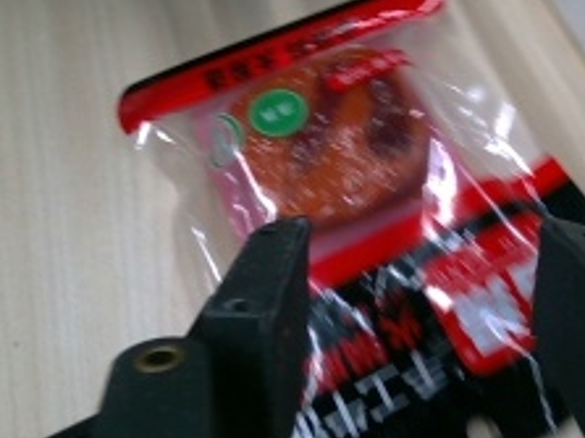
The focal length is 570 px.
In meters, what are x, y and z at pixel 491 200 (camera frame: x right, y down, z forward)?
(0.057, -0.005, 0.156)

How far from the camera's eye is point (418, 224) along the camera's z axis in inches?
6.19

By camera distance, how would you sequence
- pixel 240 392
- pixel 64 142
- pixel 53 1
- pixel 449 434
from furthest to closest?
pixel 53 1
pixel 64 142
pixel 449 434
pixel 240 392

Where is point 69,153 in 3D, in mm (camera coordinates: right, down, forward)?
(-76, -23, 210)

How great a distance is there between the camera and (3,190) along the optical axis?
20.7 centimetres

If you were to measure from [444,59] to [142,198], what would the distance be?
115 mm

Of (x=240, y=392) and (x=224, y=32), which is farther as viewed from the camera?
(x=224, y=32)

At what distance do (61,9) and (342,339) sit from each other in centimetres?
18.3

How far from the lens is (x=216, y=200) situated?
0.19 meters

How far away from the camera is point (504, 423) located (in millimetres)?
141

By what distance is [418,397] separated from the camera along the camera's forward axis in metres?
0.14

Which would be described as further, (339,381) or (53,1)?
(53,1)

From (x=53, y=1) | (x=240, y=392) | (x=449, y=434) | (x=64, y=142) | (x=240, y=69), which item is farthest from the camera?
(x=53, y=1)

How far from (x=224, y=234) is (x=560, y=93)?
0.12 meters

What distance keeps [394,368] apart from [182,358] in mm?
91

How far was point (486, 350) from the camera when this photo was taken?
0.474ft

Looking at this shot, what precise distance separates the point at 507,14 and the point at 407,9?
41 millimetres

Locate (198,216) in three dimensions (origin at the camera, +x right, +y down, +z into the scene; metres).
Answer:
(-0.029, -0.001, 0.189)

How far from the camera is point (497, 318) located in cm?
14.5

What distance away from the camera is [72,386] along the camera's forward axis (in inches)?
6.73

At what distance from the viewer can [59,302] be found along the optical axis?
18.4 centimetres

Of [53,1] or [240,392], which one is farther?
[53,1]

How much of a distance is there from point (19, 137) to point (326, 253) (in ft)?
0.41
